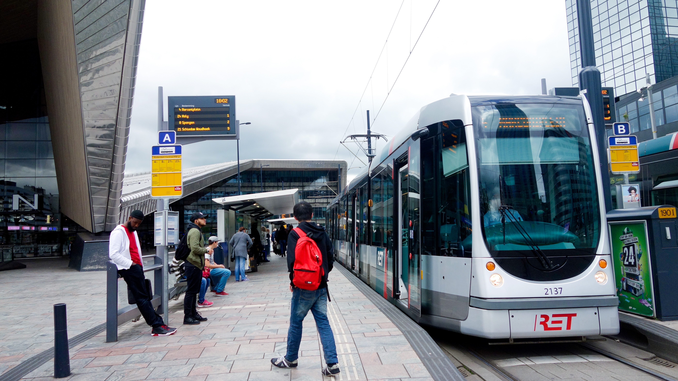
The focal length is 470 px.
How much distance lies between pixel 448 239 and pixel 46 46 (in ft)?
80.6

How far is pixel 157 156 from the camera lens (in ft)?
23.6

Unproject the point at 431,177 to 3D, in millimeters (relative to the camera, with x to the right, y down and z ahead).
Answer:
(1185, -160, 6047)

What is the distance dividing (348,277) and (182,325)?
676cm

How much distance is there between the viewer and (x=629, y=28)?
48250 millimetres

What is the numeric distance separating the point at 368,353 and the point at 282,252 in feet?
68.2

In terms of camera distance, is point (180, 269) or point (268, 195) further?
point (268, 195)

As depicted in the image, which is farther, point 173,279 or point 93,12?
point 93,12

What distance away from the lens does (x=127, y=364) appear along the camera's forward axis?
16.1 feet

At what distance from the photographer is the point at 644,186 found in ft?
39.7

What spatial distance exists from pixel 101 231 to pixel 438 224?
19.0 meters

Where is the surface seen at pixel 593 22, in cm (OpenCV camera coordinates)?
(2999, -1979, 5597)

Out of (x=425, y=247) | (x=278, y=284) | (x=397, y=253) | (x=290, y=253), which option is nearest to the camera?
(x=290, y=253)

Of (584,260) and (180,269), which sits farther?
(180,269)

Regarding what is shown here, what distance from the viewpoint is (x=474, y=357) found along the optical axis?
5395 mm

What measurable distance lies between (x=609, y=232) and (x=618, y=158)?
1401 mm

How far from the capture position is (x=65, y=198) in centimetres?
2483

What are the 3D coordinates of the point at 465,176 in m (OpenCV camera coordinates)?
(1.45, -0.16, 5.44)

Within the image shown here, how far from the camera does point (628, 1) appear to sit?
48.0 meters

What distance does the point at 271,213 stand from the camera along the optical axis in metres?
24.4

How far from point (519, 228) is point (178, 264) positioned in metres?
6.52

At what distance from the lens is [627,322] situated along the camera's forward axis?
19.0ft

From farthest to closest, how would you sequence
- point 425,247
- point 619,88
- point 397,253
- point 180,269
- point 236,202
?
point 619,88 → point 236,202 → point 180,269 → point 397,253 → point 425,247
